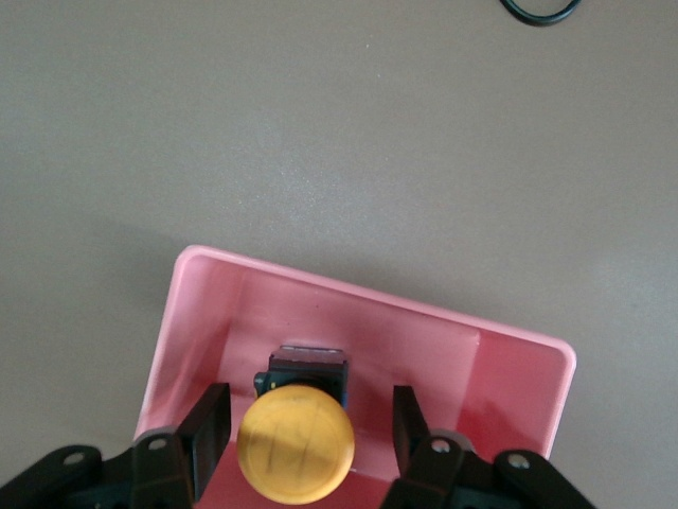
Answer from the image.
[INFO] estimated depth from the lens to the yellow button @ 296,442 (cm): 13
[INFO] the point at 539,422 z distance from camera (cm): 15
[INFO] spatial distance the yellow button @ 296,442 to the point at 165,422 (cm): 6
